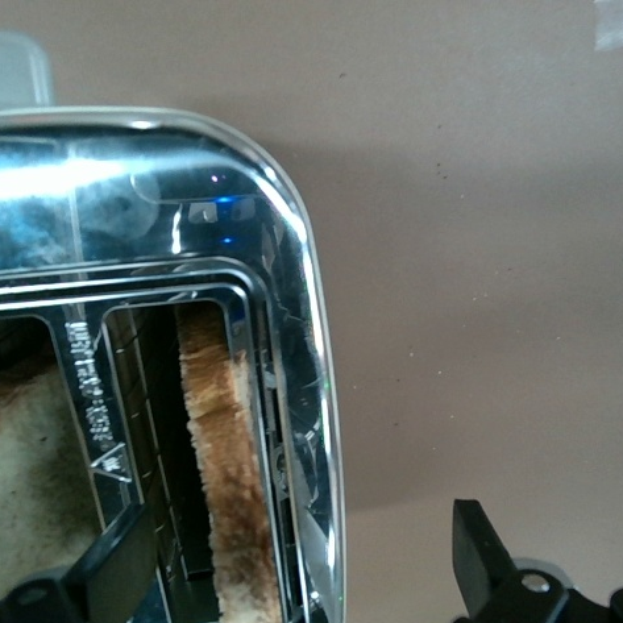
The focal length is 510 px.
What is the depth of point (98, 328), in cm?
15.2
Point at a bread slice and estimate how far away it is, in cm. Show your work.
Location: (216, 381)
Endpoints: (200, 472), (259, 464)
Size in pixels = sqrt((259 - 200)^2 + (472 - 464)^2) = 60 px
Real size ≈ 1.9 cm
Depth = focal length * real size / size in pixels = 510 * 1.9 / 60 = 16.1 cm
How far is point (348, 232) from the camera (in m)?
0.339
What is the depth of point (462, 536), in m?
0.135
